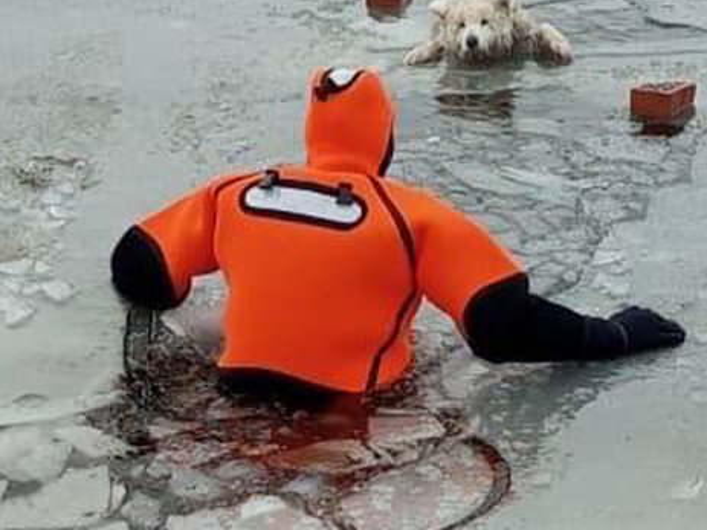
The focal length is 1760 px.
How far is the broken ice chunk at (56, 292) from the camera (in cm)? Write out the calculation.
Endpoints: (41, 284), (72, 297)
Real size ≈ 10.2 cm
Size in pixels = √((72 - 41)² + (297 - 284)²) = 34 px
Distance = focal length · real size / size in pixels = 1760 · 10.2 / 34 = 528.0 cm
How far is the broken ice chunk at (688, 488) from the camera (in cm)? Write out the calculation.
Endpoints: (672, 497), (705, 482)
Real size ≈ 8.5 cm
Size in pixels = √((705 - 672)² + (497 - 482)²) = 36 px
Distance = focal length · real size / size in pixels = 1760 · 8.5 / 36 = 415.6 cm
